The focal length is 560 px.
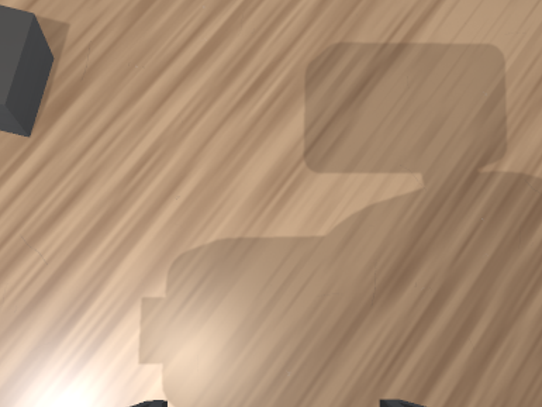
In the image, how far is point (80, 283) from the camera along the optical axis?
23.8 centimetres

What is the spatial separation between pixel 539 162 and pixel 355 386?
14.3 centimetres

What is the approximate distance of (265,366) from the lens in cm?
24.5

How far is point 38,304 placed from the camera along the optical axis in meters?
0.233

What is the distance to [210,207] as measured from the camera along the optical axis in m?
0.255

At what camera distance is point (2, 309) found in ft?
0.755

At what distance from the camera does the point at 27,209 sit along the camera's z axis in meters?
0.240

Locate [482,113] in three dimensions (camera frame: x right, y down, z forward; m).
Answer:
(0.104, -0.044, 0.288)

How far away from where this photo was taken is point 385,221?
0.268m

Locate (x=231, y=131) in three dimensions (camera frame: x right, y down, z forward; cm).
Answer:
(-1.9, -3.3, 26.4)

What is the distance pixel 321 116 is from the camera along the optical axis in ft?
0.895

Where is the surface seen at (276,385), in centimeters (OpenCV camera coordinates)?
(0.2, 7.9, 24.4)

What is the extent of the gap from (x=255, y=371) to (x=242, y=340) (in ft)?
0.046

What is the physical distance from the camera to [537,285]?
275mm
